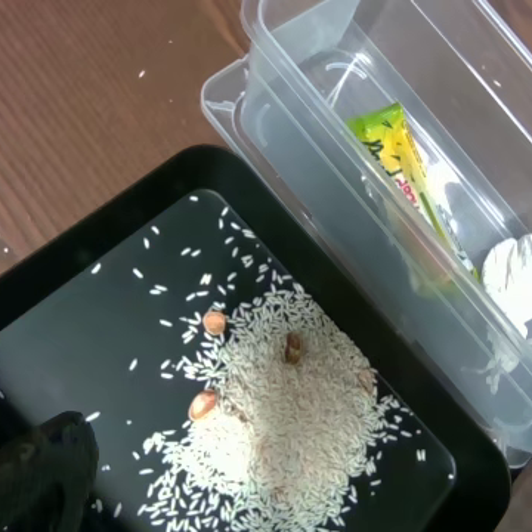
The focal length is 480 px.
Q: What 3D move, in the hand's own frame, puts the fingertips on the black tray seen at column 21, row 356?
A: Left 15.5cm, down 8.0cm, forward 13.6cm
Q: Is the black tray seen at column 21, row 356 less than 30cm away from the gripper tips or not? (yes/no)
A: Yes
